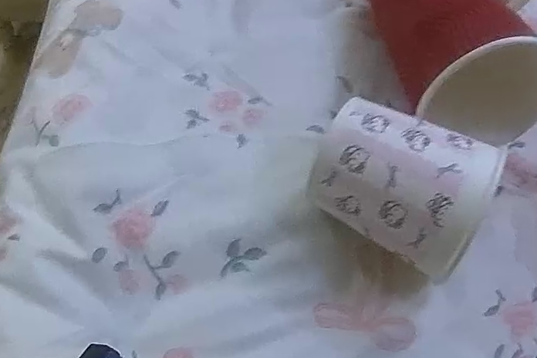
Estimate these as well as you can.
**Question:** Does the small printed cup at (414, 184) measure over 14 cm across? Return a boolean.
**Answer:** false

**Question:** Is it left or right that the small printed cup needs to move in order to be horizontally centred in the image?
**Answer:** left

